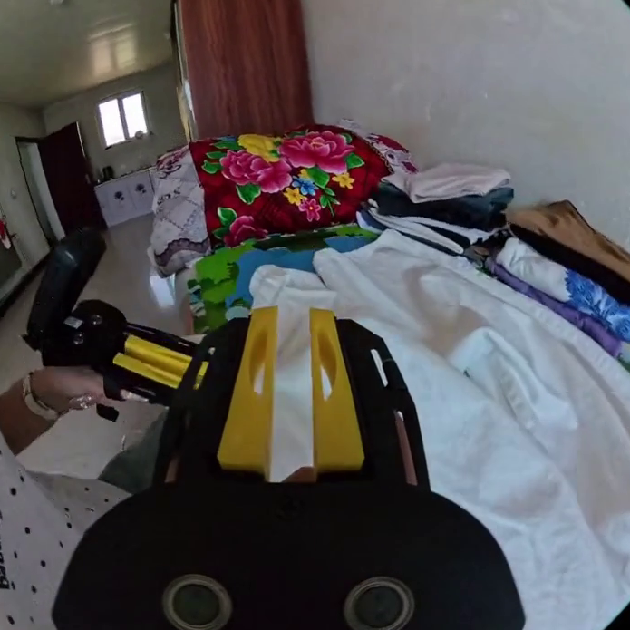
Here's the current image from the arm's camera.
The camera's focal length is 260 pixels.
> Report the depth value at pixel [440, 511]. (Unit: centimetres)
4.5 centimeters.
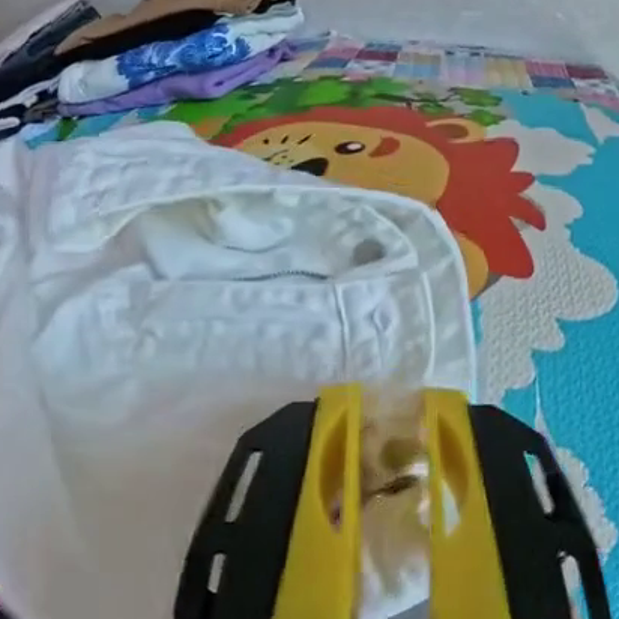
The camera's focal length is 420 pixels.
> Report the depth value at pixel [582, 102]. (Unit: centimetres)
68.1 centimeters.
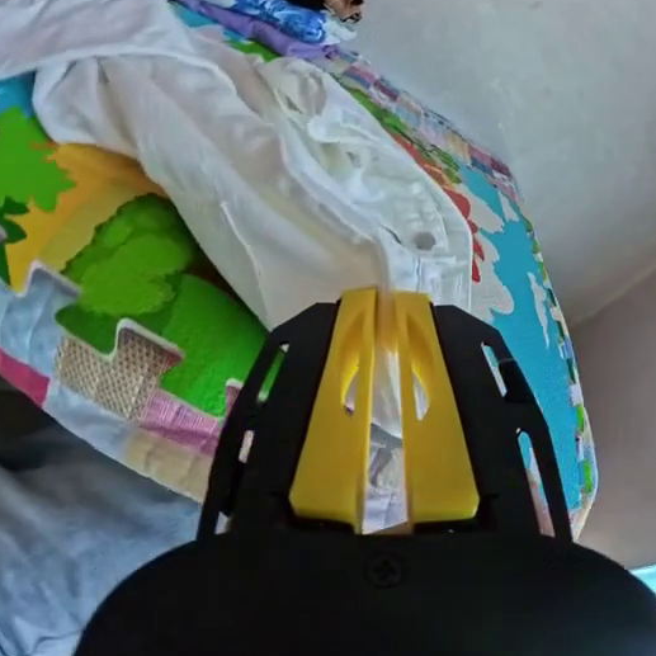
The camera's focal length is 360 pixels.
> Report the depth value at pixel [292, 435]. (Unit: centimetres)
7.5 centimeters.
